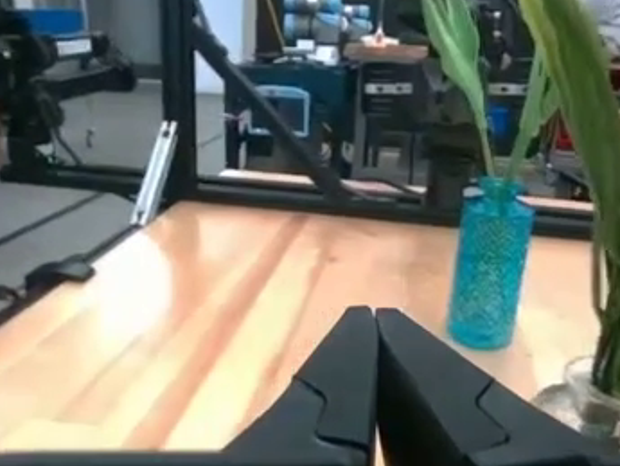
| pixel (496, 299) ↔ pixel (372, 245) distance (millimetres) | 236 |
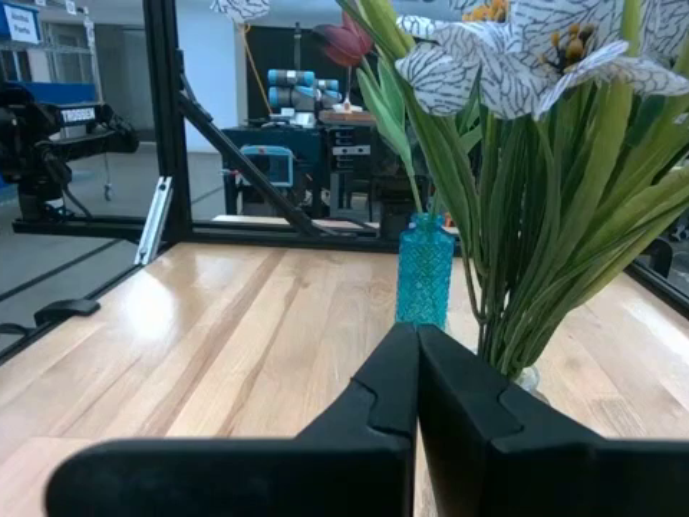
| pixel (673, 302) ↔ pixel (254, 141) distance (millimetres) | 2453 |
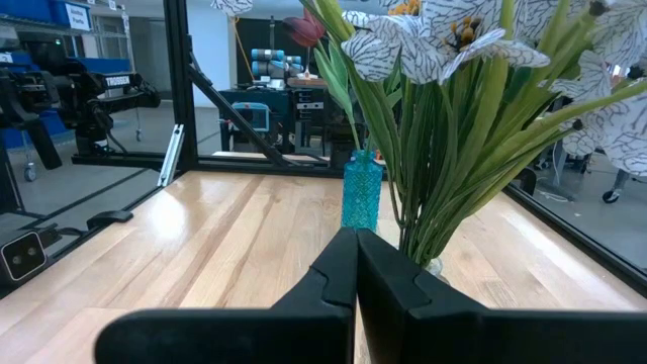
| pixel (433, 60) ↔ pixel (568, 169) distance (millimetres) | 4828 |
